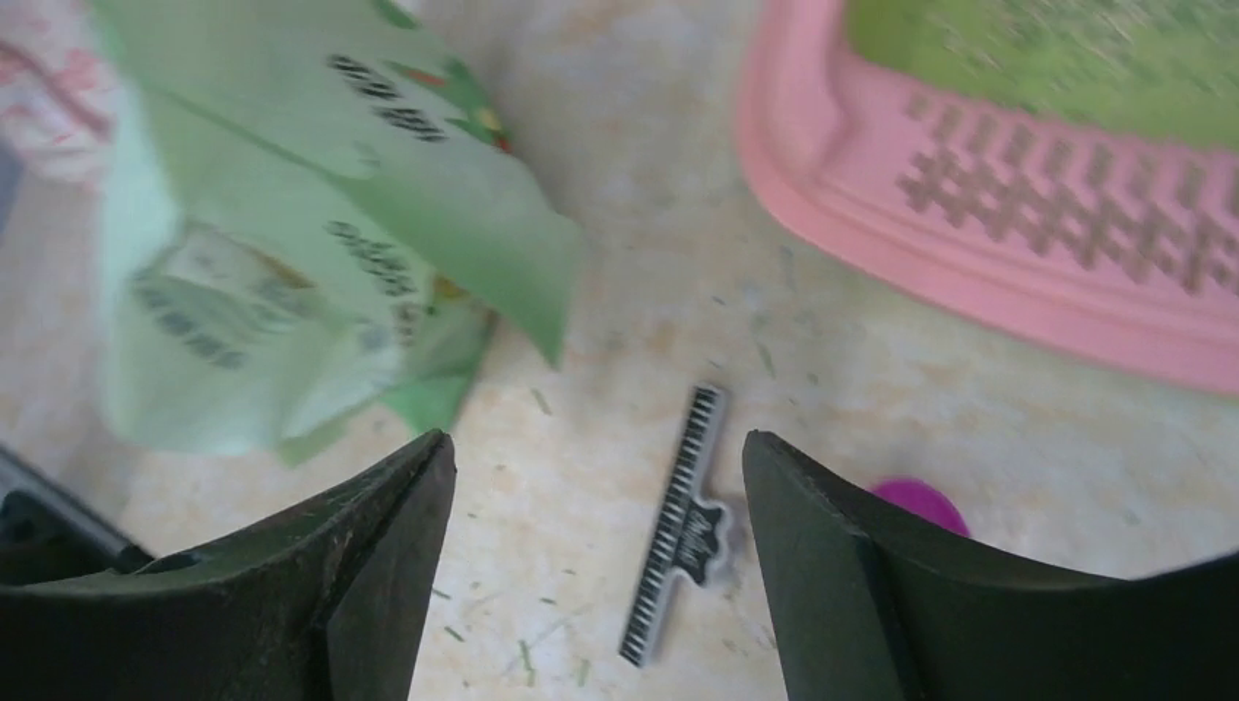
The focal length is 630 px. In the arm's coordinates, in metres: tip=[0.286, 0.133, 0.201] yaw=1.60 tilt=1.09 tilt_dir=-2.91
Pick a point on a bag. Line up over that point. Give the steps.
Bag: pixel (329, 218)
Where the gripper would land: (744, 458)
Error right in the picture ≈ -0.097 m
Error up in the picture ≈ 0.072 m
Picture right, in the arm's axes = (cos(yaw), sin(yaw)) = (cos(1.60), sin(1.60)) = (-0.029, 1.000)
Picture up, in the arm's axes = (-sin(yaw), cos(yaw)) = (-1.000, -0.029)
Move = error right * picture right + error up * picture up = -0.097 * (-0.029, 1.000) + 0.072 * (-1.000, -0.029) = (-0.069, -0.099) m
New position = tip + move = (0.286, 0.133) + (-0.069, -0.099) = (0.217, 0.034) m
Distance to move = sqrt((-0.069)^2 + (-0.099)^2) = 0.121 m
Lined up before moving (within 0.02 m)? 0.121 >= 0.02, so no
